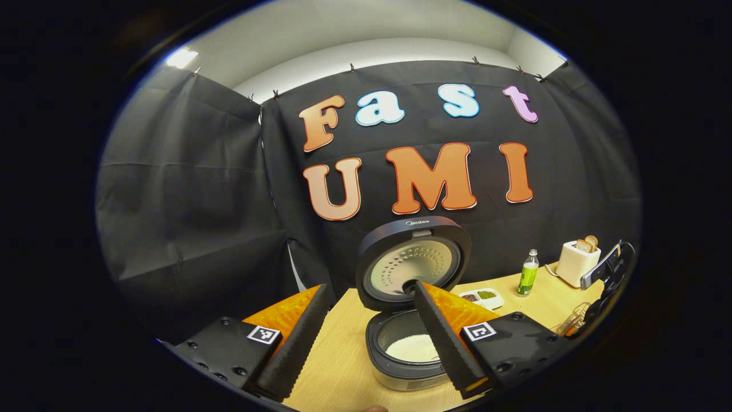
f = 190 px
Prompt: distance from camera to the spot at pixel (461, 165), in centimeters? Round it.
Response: approx. 65 centimeters

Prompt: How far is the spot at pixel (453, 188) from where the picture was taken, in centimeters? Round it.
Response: approx. 67 centimeters

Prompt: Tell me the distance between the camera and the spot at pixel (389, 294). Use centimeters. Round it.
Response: approx. 37 centimeters

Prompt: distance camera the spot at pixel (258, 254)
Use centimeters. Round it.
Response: approx. 74 centimeters

